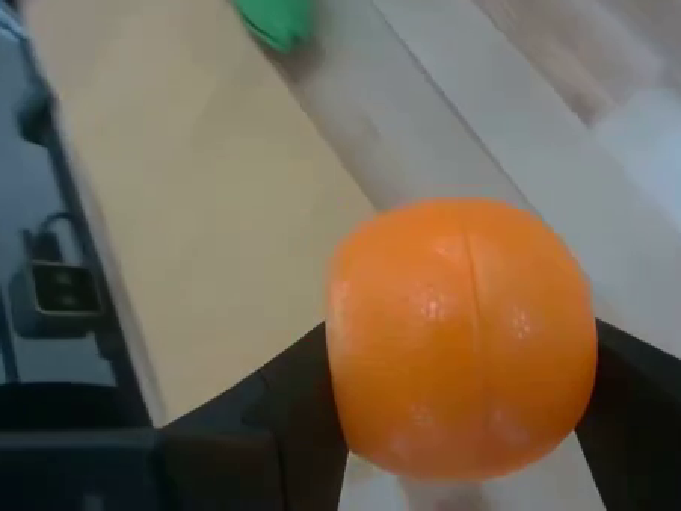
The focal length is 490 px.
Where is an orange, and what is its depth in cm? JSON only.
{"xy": [462, 337], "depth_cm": 7.2}
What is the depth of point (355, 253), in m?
0.083
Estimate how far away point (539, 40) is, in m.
0.257
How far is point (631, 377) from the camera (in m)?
0.075
